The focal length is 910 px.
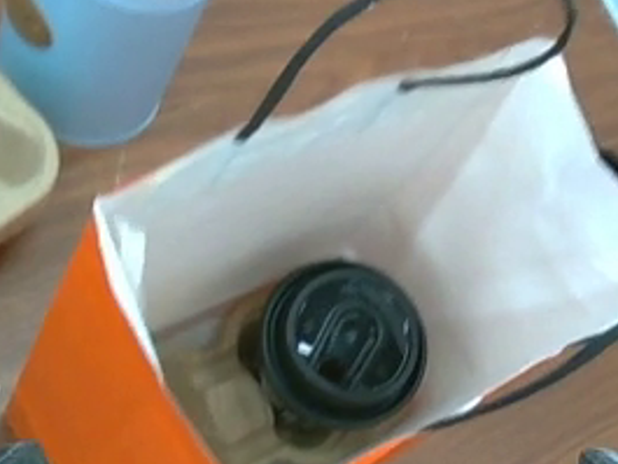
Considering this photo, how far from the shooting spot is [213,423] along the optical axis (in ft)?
1.652

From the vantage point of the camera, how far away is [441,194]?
0.460m

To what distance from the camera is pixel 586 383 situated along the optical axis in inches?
26.31

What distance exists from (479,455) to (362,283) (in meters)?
0.201

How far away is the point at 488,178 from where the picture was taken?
423 millimetres

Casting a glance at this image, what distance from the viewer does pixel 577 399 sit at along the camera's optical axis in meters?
0.657

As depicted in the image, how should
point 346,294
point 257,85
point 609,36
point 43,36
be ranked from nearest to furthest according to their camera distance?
1. point 346,294
2. point 43,36
3. point 257,85
4. point 609,36

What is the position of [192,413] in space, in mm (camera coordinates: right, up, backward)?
(-64, -101, -502)

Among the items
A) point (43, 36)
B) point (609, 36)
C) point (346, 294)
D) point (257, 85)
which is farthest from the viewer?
point (609, 36)

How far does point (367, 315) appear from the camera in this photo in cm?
46.6

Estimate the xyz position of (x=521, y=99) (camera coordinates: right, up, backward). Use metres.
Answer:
(0.089, 0.055, -0.384)

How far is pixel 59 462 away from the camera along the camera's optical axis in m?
0.427

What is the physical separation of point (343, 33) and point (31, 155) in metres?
0.301

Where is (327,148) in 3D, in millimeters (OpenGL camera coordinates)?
(8, 33, -368)

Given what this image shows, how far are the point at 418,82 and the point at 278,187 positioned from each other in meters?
0.071

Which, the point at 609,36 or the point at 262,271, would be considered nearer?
the point at 262,271

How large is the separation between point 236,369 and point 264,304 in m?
0.074

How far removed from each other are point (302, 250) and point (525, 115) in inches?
5.96

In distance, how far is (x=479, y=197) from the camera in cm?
43.4

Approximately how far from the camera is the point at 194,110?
0.629 metres

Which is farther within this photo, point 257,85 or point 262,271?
point 257,85

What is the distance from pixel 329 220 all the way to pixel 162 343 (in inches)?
5.28

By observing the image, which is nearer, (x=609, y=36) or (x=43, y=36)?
(x=43, y=36)
